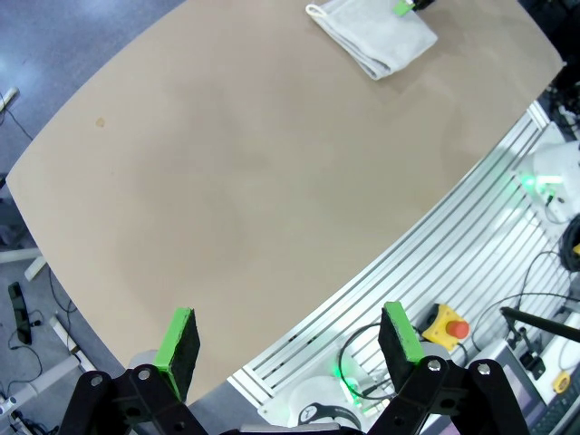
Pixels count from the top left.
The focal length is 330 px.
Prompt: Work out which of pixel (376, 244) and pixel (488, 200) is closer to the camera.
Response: pixel (376, 244)

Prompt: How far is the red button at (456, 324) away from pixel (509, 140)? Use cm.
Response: ~47.3 cm

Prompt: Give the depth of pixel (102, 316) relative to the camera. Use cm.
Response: ~51.5 cm

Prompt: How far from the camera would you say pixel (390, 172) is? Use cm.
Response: ~52.8 cm

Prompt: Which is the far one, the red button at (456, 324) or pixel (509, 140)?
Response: pixel (509, 140)

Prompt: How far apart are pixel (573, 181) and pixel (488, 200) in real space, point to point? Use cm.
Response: ~23.1 cm

